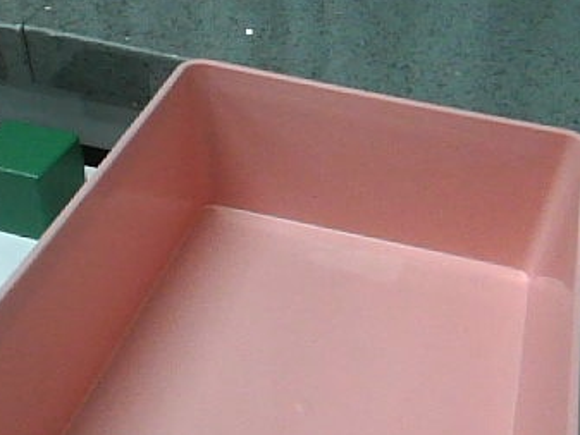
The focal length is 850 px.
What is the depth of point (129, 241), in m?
0.453
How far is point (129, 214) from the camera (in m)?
0.447
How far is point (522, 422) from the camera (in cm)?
42.9
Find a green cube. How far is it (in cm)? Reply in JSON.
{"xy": [24, 172], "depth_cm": 49.6}
